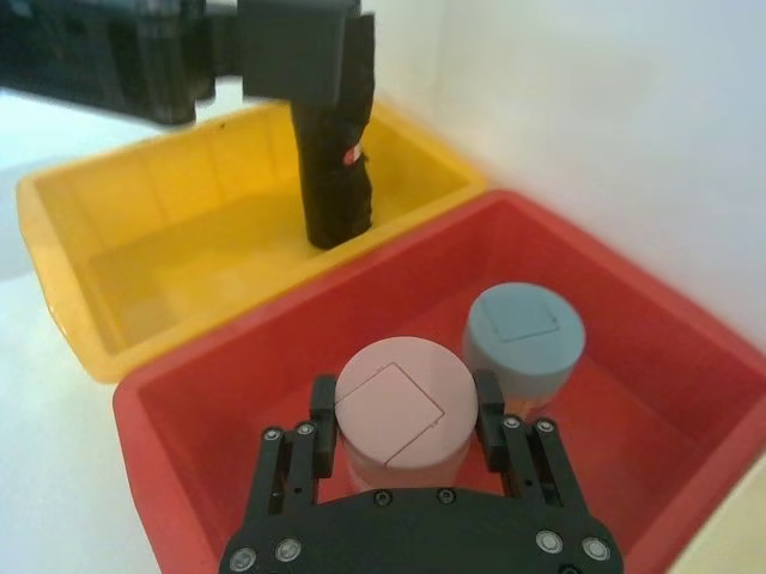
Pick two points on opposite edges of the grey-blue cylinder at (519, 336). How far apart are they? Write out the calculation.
Physical size ≈ 5.0 cm
Endpoints: (479, 297), (565, 380)
Apparent size = √((565 − 479)² + (380 − 297)²) = 120 px
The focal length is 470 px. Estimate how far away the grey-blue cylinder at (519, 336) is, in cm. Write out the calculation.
Depth = focal length × physical size / apparent size = 470 × 5.0 / 120 = 19.6 cm
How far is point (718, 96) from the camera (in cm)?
20.0
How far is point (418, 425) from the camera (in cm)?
16.7
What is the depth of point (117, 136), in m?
0.456
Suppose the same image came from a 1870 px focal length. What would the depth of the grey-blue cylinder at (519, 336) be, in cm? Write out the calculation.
Depth = focal length × physical size / apparent size = 1870 × 5.0 / 120 = 77.9 cm
